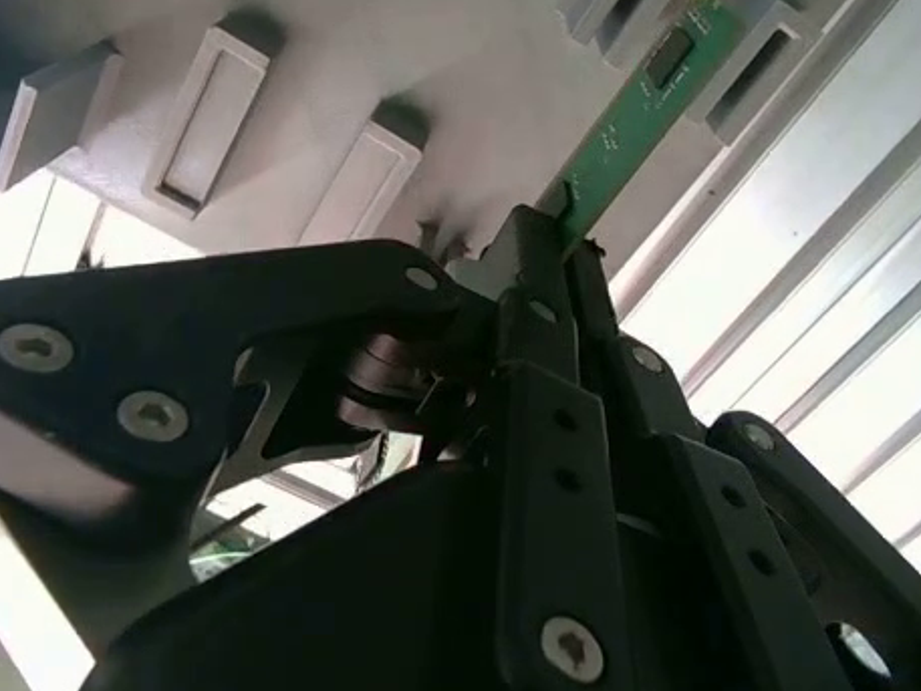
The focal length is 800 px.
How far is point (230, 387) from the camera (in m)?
0.082
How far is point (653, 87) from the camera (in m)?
0.153
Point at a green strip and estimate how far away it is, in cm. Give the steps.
Location: (627, 131)
Edge pixels: (562, 226), (722, 6)
Size in the image = √((722 - 562)² + (226 - 6)²) = 272 px
Physical size ≈ 5.0 cm
Depth = focal length × physical size / size in the image = 800 × 5.0 / 272 = 14.7 cm
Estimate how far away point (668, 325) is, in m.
0.271
